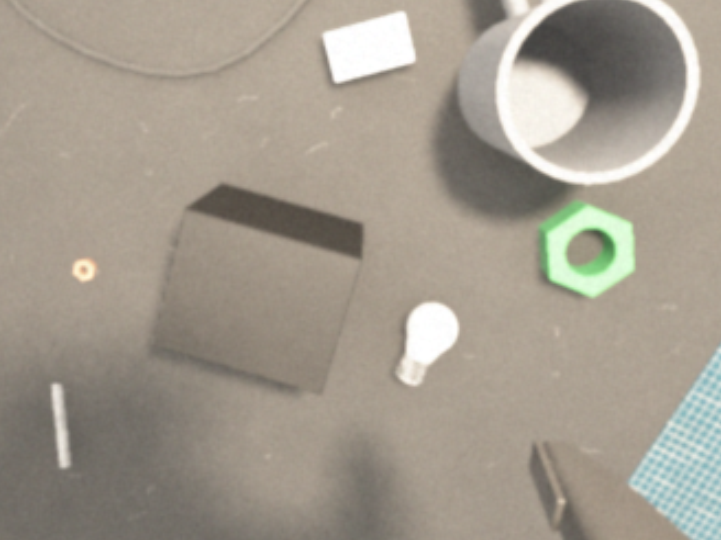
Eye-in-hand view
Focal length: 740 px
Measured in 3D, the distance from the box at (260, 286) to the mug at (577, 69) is 185 mm.
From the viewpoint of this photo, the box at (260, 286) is 305 mm away.
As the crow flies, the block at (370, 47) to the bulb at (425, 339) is 144 mm.
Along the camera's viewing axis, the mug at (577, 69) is 357 mm out.
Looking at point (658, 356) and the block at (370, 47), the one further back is point (658, 356).
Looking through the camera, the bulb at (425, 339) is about 370 mm away.
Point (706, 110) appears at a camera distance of 366 mm.
